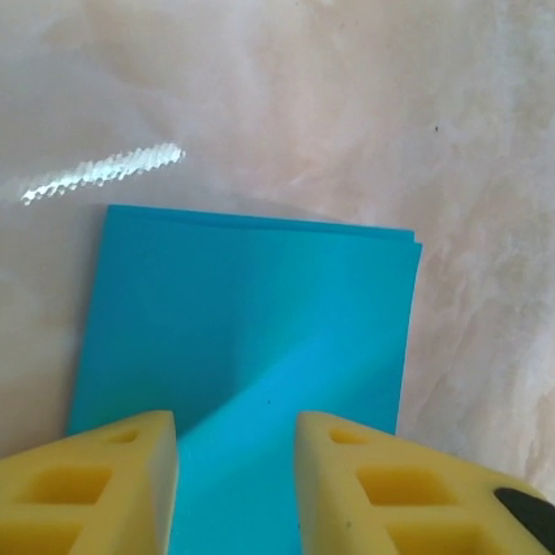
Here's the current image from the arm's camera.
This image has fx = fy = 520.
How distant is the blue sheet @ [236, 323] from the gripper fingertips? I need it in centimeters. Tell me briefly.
The separation between the fingertips and the blue sheet @ [236, 323] measures 2.1 cm.
